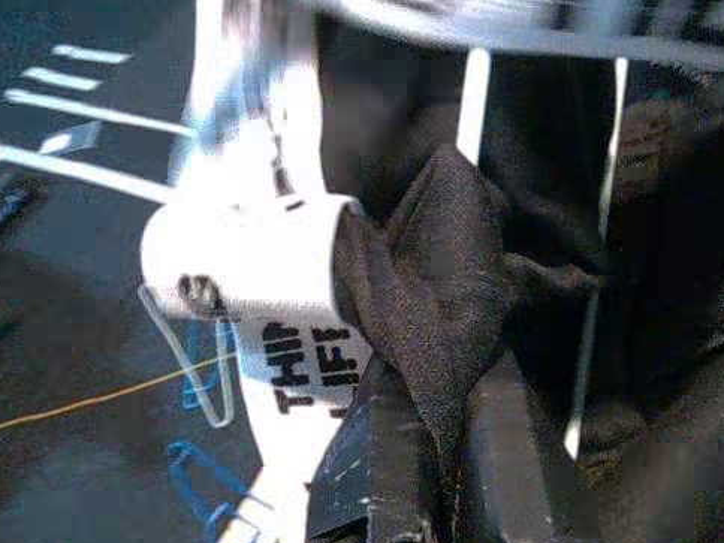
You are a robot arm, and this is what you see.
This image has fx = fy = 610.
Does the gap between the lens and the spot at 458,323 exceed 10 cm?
No
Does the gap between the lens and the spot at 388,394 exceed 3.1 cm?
Yes
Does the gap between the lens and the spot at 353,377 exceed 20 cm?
No
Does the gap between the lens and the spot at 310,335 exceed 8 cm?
Yes
